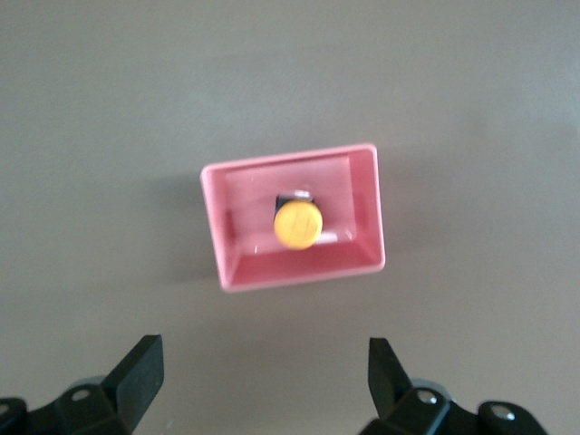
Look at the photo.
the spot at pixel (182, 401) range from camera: 400 millimeters.
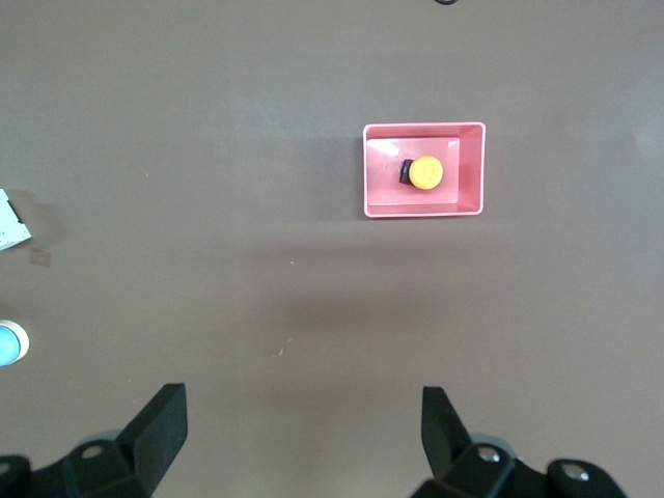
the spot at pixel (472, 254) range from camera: 571 millimeters.
